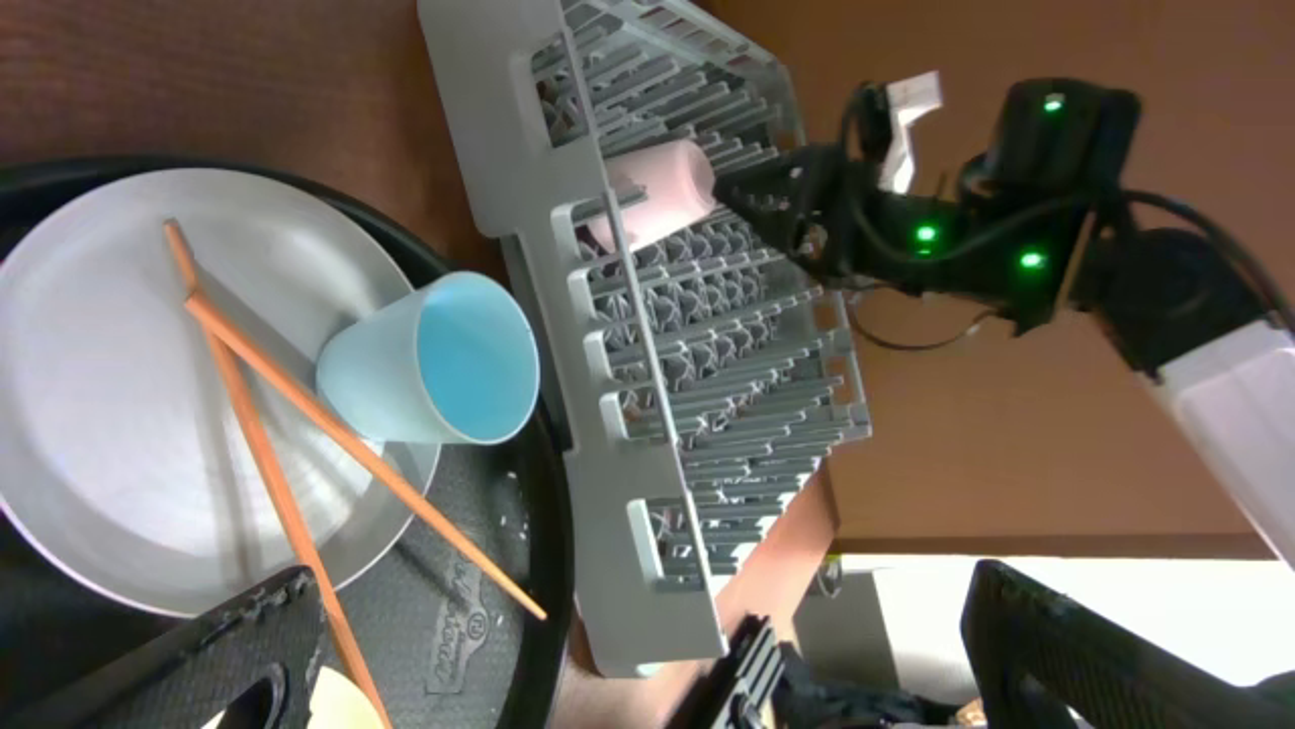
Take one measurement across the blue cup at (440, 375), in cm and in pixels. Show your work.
Real size ≈ 9.5 cm
Opposite edges: (347, 422), (532, 330)
Size in pixels = √((532 - 347)² + (422 - 330)²) = 207 px
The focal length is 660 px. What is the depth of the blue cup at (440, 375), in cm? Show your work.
Depth = focal length · real size / size in pixels = 660 · 9.5 / 207 = 30.3 cm
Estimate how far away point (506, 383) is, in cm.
31.9
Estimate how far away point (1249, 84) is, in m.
0.649
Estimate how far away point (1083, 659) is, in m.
0.070
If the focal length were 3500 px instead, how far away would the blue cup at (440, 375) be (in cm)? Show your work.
Depth = focal length · real size / size in pixels = 3500 · 9.5 / 207 = 160.6 cm
